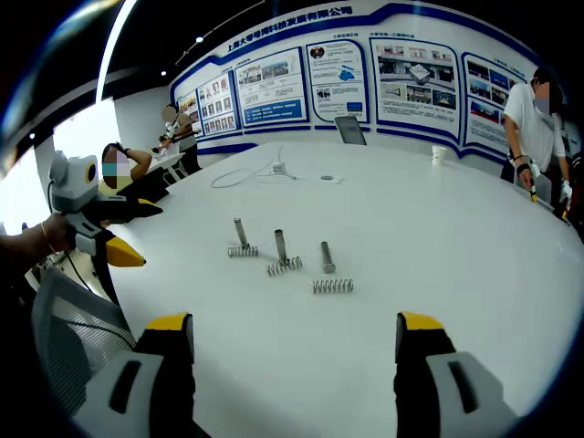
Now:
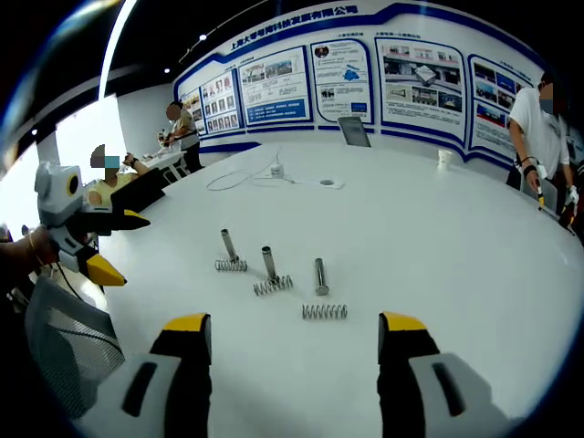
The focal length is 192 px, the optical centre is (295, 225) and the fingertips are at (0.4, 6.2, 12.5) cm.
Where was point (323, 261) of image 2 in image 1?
[328, 244]
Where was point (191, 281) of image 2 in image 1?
[204, 267]
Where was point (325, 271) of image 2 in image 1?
[330, 252]
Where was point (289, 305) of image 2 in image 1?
[300, 282]
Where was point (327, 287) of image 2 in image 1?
[333, 265]
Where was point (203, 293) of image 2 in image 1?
[215, 277]
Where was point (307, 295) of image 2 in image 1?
[316, 273]
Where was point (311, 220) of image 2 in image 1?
[315, 210]
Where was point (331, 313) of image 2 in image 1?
[339, 287]
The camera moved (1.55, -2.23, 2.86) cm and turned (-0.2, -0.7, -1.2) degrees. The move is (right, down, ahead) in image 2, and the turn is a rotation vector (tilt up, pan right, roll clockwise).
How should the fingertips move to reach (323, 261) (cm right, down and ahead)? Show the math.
Same point in image 1: (328, 244)
Lens distortion: small
Corrected for the turn = (328, 244) rotated by (0.2, 0.7, 1.2) degrees = (330, 244)
Shift in y = 244 − 261 = -17 px
Pixels from centre = 244 − 225 = 19 px
Depth = (focal length × move down − pixels from centre × move ahead) / shift = (192 × (-2.23) − 19 × 2.86) / (-17) = (-428.16 − 54.34) / (-17) = -482.5 / (-17) = 28.4 cm
Right of the camera = (x − centre x) × depth / focal length = (323 − 295) × 28.4 / 192 = 4.1 cm
Down from the camera = (y − centre y) × depth / focal length = (261 − 225) × 28.4 / 192 = 5.3 cm
From the fingertips = (right, down, depth) − fingertips = (4.1, 5.3, 28.4) − (0.4, 6.2, 12.5) = (3.7, -0.9, 15.9) cm
Would the fingertips close on that exact spot? no
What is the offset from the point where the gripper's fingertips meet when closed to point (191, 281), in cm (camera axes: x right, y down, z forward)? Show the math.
Same point in image 1: (204, 267)
Lens distortion: too large to triangulate
Depth ≈ 26.3 cm
Right of the camera ≈ -16.5 cm
Down from the camera ≈ 8.9 cm
From the fingertips = (right, down, depth) − fingertips = (-16.5, 8.9, 26.3) − (0.4, 6.2, 12.5) = (-16.9, 2.7, 13.8) cm
Would the fingertips close on that exact spot? no
